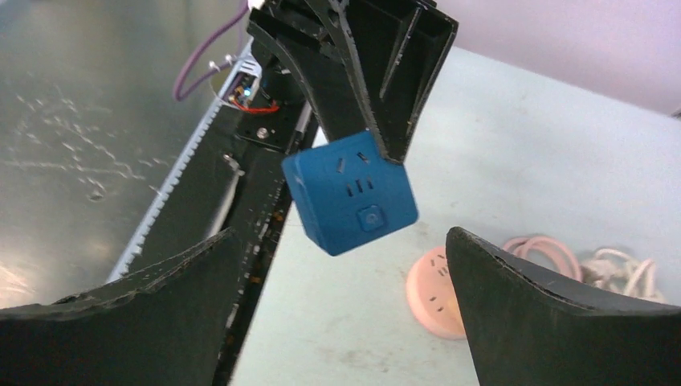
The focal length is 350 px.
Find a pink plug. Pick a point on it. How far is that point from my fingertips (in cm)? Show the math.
Where the fingertips would meet: pixel (341, 235), depth ≈ 14.9 cm
Pink plug: pixel (431, 295), depth ≈ 36.9 cm
Ahead = object depth − fingertip depth = 36.9 − 14.9 = 22.0 cm
Right of the fingertips ≈ 9.5 cm
Down from the fingertips ≈ 9.1 cm
Straight-line distance = √(ahead² + right² + down²) = √(22.0² + 9.5² + 9.1²) = 25.6 cm
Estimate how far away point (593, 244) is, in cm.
48.0
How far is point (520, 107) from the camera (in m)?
0.594
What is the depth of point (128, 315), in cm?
7.4
